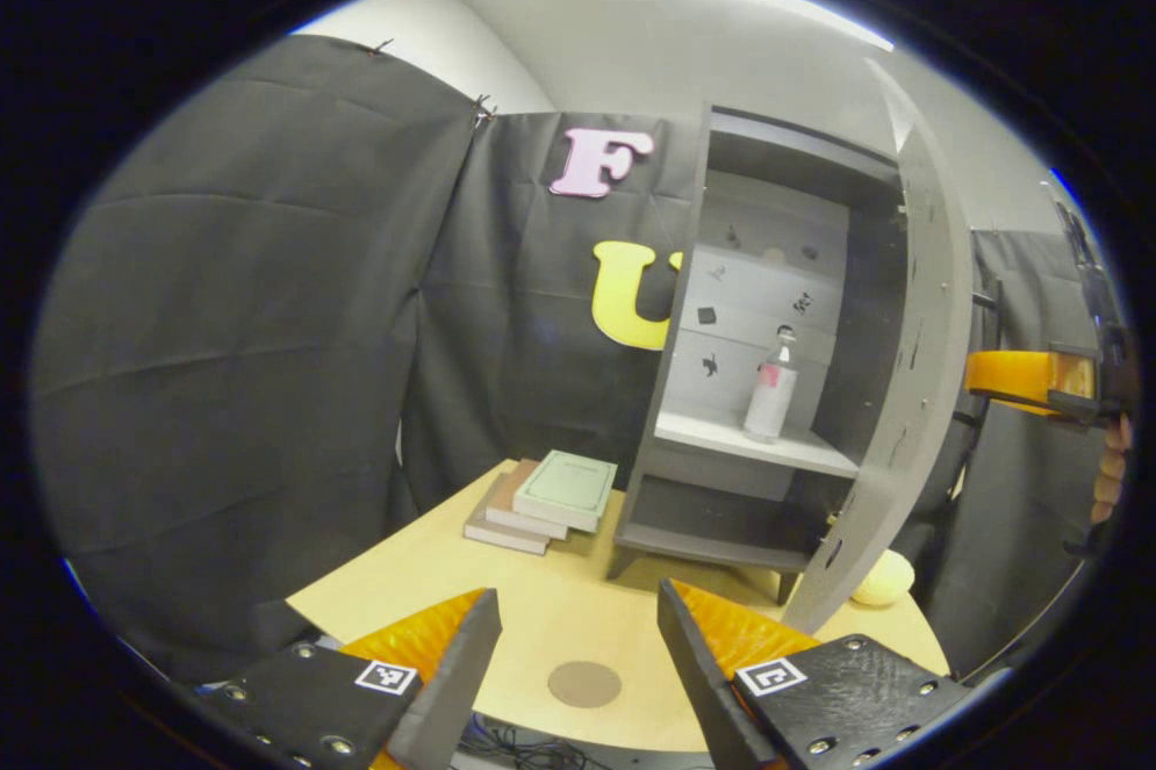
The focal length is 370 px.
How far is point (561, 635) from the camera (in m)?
0.470
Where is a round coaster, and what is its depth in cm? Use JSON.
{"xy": [583, 681], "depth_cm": 37.9}
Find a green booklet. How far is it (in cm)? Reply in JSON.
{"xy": [562, 491], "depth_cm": 72.3}
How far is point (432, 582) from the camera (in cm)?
53.5
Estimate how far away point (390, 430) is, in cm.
99.1
